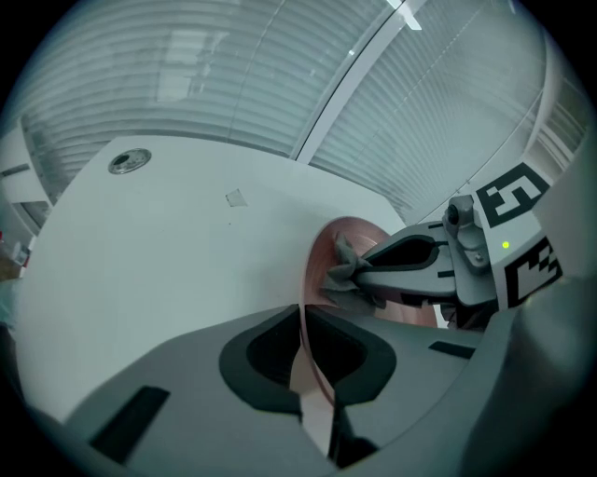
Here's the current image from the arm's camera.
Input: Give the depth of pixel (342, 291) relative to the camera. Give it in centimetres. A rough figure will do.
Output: ~14 cm
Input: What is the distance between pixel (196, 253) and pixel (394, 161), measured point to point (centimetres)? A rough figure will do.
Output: ~55 cm
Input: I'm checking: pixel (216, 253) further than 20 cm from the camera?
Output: no
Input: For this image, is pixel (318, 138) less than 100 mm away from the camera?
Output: no
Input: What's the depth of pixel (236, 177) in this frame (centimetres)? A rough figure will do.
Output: ~18 cm
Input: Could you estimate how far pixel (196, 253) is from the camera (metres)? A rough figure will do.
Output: ~0.11 m
